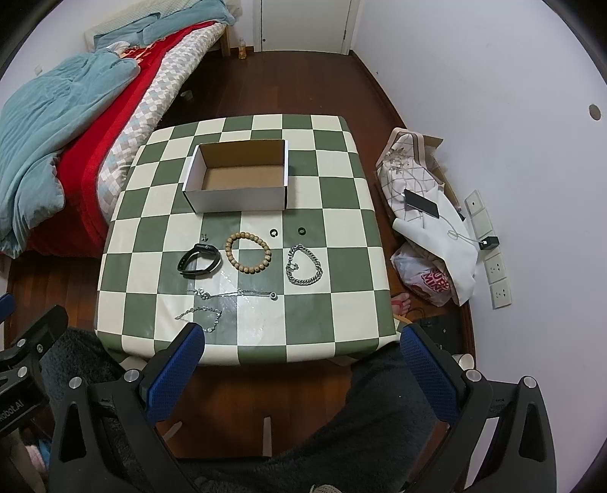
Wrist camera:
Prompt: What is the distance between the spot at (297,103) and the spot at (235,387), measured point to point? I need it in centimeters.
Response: 149.3 cm

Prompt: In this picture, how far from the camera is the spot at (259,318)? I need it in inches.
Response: 13.5 in

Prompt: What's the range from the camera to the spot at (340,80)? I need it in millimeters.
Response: 1460 mm

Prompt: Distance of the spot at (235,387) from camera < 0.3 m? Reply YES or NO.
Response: NO

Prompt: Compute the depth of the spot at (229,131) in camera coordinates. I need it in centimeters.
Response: 50.5 cm

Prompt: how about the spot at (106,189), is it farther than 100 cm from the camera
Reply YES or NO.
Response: NO

